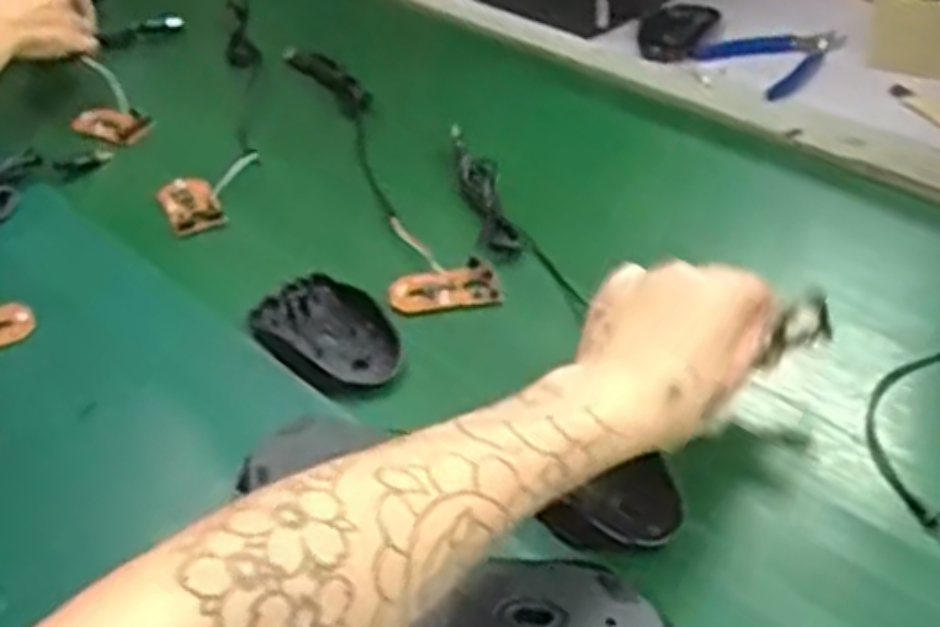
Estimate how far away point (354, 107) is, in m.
0.822
